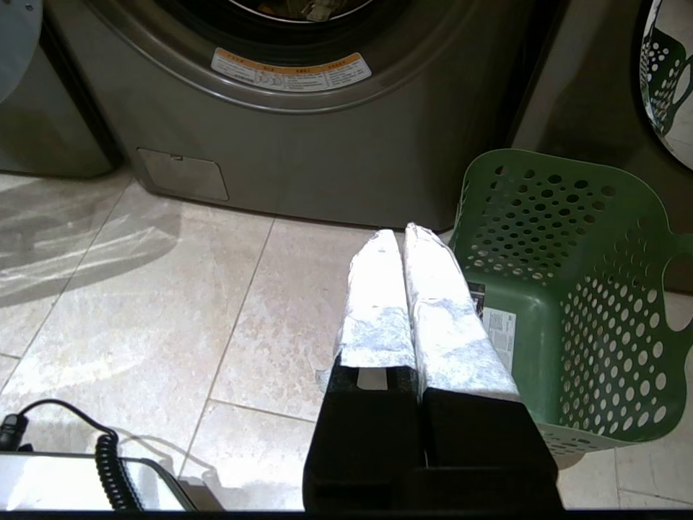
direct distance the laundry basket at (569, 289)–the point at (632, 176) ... 256 millimeters.
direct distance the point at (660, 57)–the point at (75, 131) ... 977 millimeters.
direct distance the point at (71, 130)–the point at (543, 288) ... 961 millimeters.
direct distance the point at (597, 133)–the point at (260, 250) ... 632 millimeters.
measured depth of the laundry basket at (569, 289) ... 827 millimeters.
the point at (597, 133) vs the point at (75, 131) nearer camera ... The point at (597, 133).
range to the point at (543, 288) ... 876 millimeters.
